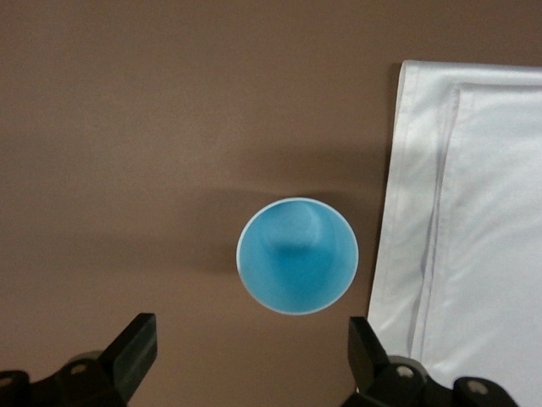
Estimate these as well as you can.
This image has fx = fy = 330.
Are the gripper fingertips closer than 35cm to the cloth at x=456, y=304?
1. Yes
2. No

1.

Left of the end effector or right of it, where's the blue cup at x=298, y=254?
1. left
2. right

2.

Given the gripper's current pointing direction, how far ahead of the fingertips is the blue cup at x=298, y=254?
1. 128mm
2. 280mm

1.

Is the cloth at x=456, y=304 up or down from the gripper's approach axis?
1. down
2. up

1.

